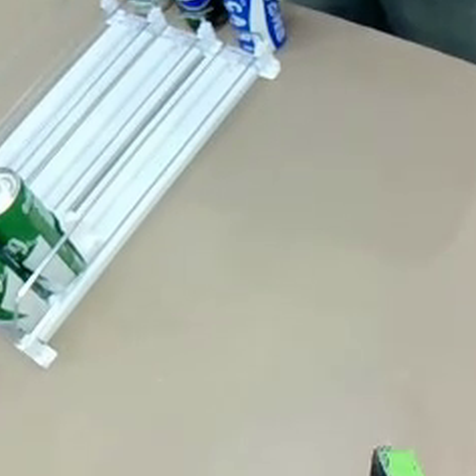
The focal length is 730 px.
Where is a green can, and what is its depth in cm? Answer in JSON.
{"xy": [19, 224], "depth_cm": 57.8}
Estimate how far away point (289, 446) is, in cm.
54.2
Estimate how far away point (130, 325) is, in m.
0.637
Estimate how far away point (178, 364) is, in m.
0.606
